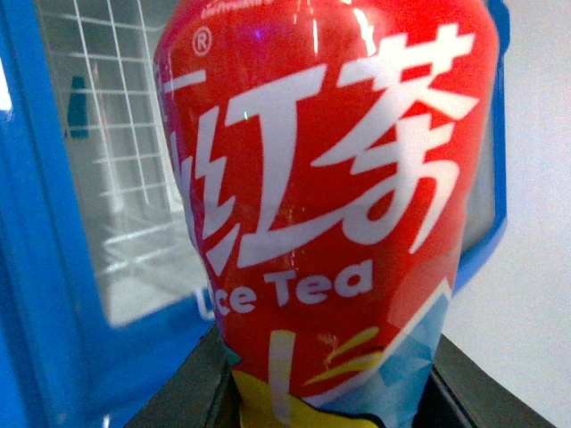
how far away is the surface at <227, 28> from the surface at <198, 152>
In centimeters, please. Tell me briefly. Answer: About 2.1 cm apart.
Find the distance between the surface at <182, 76> and the surface at <28, 161>. In centimeters, please. Tell me briefly. Answer: Somewhere around 13.5 cm.
Tell me: the surface at <28, 161> or the surface at <181, 155>, which is nearer the camera? Tell me briefly. Answer: The surface at <181, 155> is the nearer one.
In terms of distance to the camera, which is greater: the surface at <40, 184> or the surface at <182, 76>? Tell me briefly. Answer: Farther: the surface at <40, 184>
For the log: distance between the surface at <181, 155> and the surface at <356, 296>, in centimeters? Tell me briefly. Answer: Best guess: 4.1 cm.
Along the viewing direction, how far away is the surface at <227, 28>, in centimeters? Tell me briefly. Answer: Approximately 5.7 cm.
How far back from the lens is the surface at <356, 296>, in centimeters? Tell me briefly. Answer: I'd say 6.0 cm.
